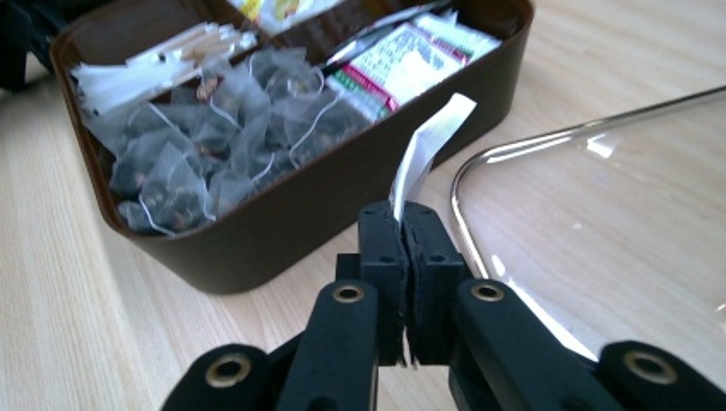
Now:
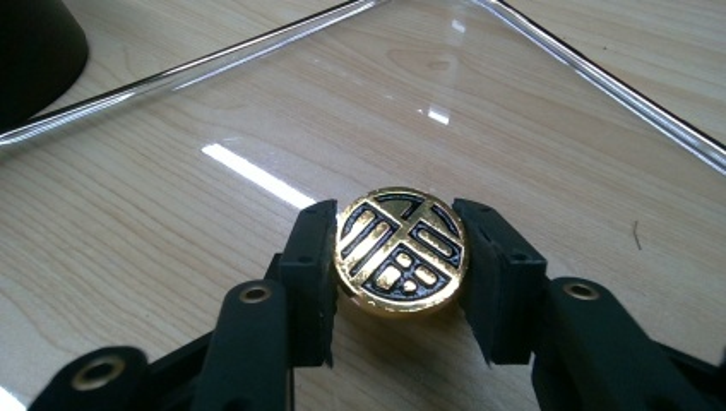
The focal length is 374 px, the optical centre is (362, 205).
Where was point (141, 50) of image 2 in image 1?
[547, 98]
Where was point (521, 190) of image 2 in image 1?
out of view
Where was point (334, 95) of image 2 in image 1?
[721, 158]
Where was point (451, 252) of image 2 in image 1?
moved
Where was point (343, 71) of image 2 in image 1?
[725, 140]
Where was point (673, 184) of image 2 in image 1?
out of view
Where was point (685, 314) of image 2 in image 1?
out of view
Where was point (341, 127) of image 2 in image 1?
out of view
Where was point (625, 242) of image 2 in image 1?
out of view
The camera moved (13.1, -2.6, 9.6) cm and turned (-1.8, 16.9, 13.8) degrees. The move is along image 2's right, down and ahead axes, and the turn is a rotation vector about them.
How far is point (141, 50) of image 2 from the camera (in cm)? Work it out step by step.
In image 1: (547, 98)
Lens distortion: small
Corrected for the turn = (547, 98) rotated by (1.8, -16.9, -13.8) degrees = (397, 69)
Shift in x = 397 - 141 = 256 px
Pixels from centre = 397 - 362 = 35 px
Depth = (focal length * move right - pixels from centre * move ahead) / shift = (374 * 13.1 - 35 * 9.6) / 256 = (4899.4 - 336) / 256 = 4563.4 / 256 = 17.8 cm
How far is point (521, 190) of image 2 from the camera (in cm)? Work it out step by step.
In image 1: out of view, so can't triangulate
Estimated depth ~ 12.9 cm
